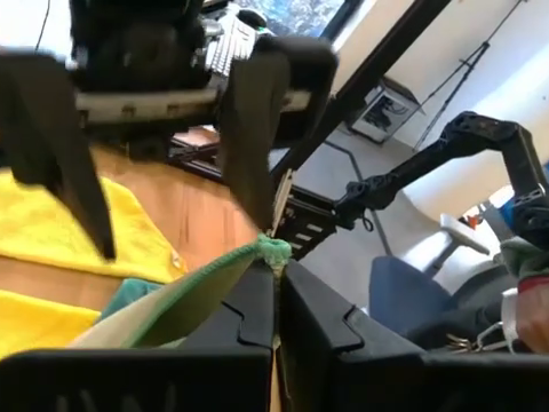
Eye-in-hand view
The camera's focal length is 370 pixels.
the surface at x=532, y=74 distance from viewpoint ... 2.802 metres
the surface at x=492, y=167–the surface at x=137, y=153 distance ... 3.238 metres
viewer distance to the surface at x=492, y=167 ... 2.935 metres
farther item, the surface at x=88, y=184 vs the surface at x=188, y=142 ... the surface at x=188, y=142
